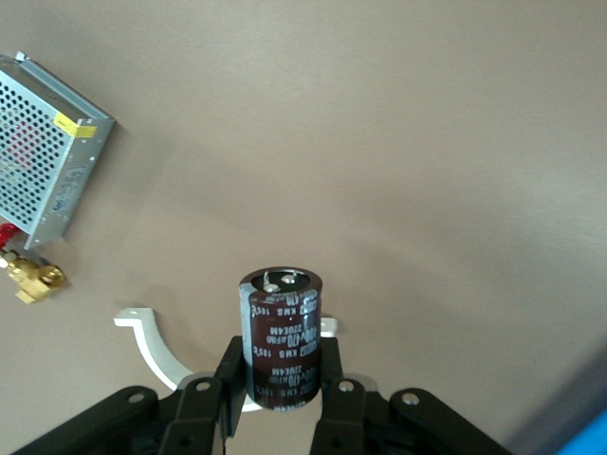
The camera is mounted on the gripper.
Question: What's the depth to the brass fitting at (33, 279)?
(A) 336 millimeters
(B) 554 millimeters
Answer: (A)

Question: How far back from the lens is the box at (43, 153)?
(A) 284 millimeters
(B) 88 millimeters
(C) 158 millimeters
Answer: (A)

Question: Is it the case that the point at (24, 398) is closer to the camera than the point at (168, 201)?
(A) Yes
(B) No
Answer: (B)

